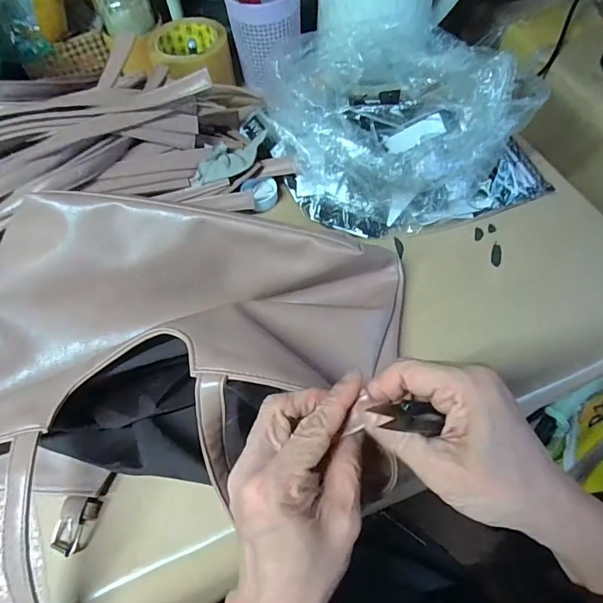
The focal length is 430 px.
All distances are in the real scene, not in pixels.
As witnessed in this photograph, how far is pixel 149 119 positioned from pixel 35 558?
1.353 ft

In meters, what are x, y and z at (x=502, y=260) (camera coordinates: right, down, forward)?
(0.209, -0.043, 0.444)

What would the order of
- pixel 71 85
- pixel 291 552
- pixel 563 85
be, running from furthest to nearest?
1. pixel 563 85
2. pixel 71 85
3. pixel 291 552

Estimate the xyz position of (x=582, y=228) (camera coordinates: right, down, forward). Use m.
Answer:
(0.301, -0.079, 0.459)

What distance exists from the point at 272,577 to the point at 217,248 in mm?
257

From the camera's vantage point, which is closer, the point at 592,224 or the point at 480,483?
the point at 480,483

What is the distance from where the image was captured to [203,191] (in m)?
0.461

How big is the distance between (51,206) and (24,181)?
0.077 m

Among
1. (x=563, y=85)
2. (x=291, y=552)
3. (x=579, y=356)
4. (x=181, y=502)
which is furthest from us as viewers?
(x=563, y=85)

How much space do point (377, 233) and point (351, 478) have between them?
0.283 m

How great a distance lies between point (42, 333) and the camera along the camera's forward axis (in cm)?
39.7

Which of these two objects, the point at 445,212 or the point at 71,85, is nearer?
the point at 445,212

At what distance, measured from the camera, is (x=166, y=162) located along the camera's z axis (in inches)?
19.89

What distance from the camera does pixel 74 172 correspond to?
1.365ft

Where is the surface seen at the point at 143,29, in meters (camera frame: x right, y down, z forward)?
(-0.206, -0.355, 0.557)

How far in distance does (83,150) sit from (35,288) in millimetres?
147

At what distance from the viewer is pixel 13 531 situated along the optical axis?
0.282 meters

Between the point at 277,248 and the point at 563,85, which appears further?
the point at 563,85

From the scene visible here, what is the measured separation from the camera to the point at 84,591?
0.323m

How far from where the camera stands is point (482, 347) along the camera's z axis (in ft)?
1.362

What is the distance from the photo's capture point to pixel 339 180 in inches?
18.28

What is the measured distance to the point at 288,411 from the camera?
25.5 centimetres

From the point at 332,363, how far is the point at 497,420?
15.2 centimetres
